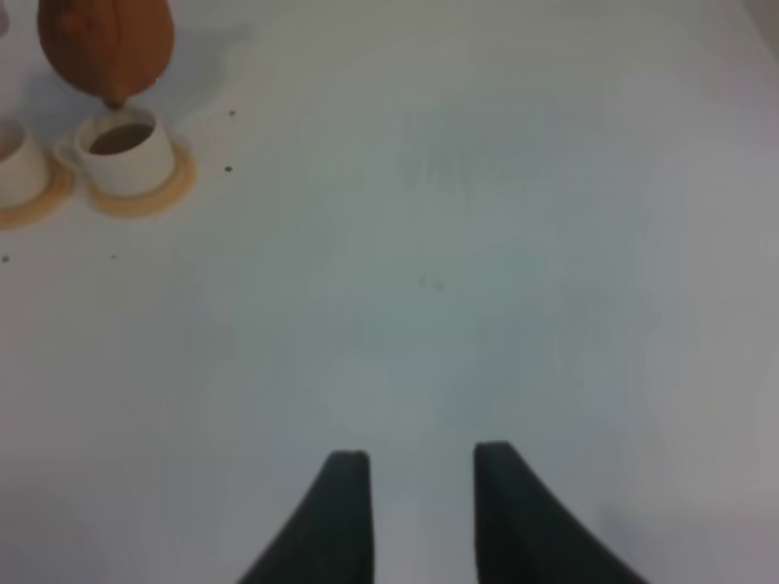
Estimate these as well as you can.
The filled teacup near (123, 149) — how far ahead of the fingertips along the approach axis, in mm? Something like 369 mm.
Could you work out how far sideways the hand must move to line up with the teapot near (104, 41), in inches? I'd say 6.3 in left.
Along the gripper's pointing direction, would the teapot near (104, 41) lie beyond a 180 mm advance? Yes.
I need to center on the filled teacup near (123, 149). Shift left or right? The filled teacup near (123, 149)? left.
